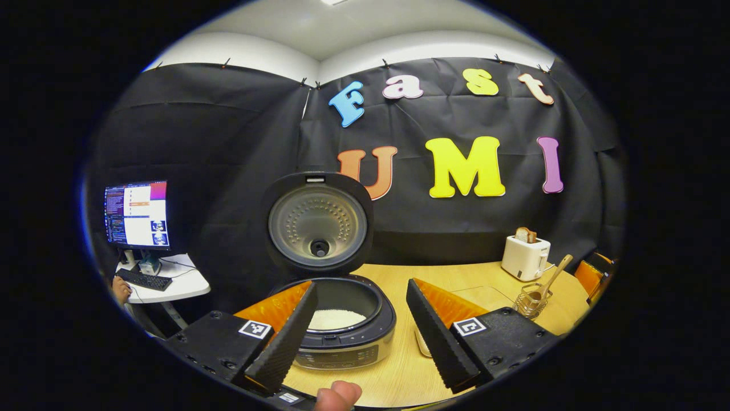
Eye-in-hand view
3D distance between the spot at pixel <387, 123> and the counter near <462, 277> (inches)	32.6
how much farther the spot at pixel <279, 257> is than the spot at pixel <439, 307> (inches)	8.6
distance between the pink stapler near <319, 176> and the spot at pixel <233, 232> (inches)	not visible
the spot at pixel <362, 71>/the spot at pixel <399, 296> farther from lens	spot at pixel <362, 71>
